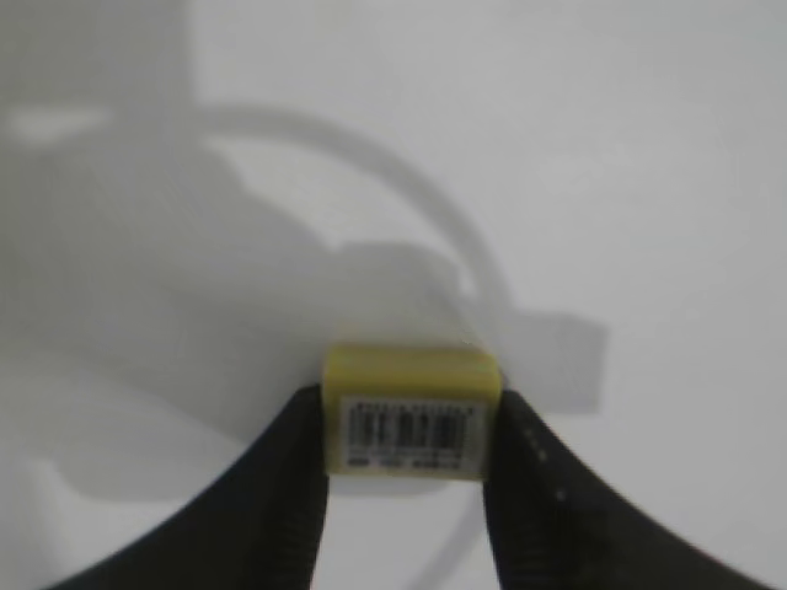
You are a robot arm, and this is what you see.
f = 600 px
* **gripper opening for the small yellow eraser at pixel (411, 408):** 0.031 m
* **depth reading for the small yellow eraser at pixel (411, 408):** 0.108 m
